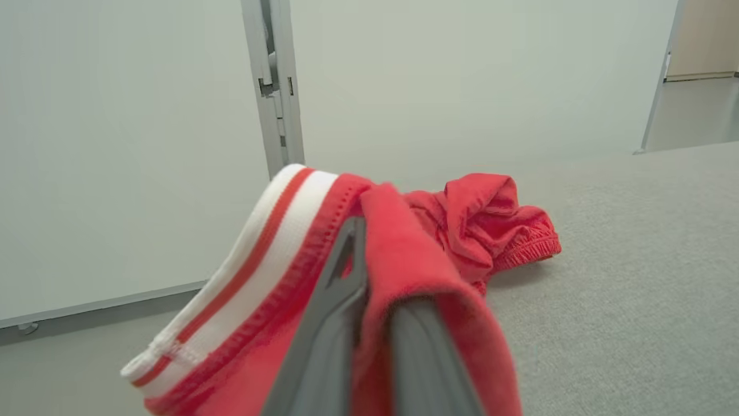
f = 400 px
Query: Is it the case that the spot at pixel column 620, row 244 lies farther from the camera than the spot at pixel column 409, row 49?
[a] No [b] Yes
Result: [a] No
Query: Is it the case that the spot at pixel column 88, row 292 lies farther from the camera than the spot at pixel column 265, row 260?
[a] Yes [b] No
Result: [a] Yes
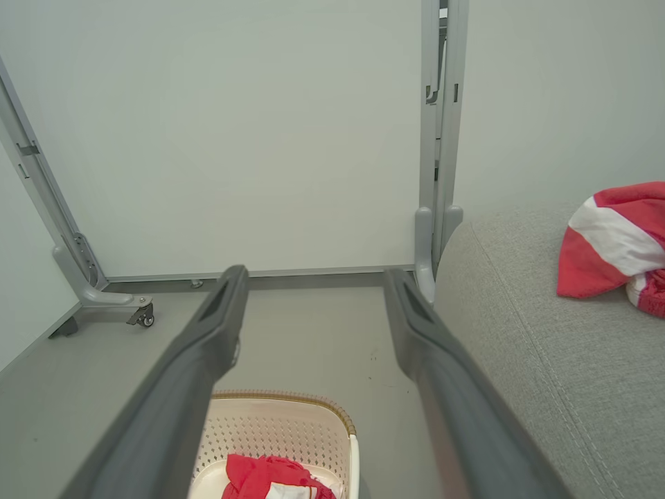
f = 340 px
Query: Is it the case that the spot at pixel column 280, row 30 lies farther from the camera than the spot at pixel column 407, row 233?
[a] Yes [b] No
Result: [b] No
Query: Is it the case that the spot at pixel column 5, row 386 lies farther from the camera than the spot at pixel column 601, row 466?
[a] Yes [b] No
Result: [a] Yes
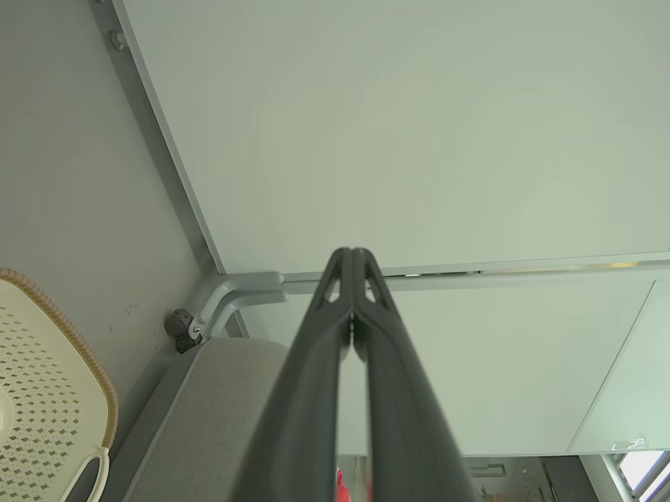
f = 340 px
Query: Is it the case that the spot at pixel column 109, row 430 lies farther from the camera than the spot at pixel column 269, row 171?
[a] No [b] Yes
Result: [a] No
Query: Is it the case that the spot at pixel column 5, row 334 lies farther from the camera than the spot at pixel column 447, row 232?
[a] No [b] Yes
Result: [a] No
